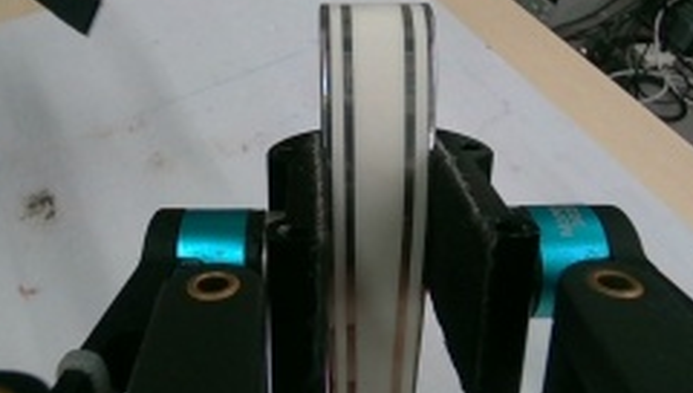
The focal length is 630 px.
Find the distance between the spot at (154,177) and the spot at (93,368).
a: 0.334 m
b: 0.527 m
a
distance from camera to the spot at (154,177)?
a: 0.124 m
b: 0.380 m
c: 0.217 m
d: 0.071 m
b
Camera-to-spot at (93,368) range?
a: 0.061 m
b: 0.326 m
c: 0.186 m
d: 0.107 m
a
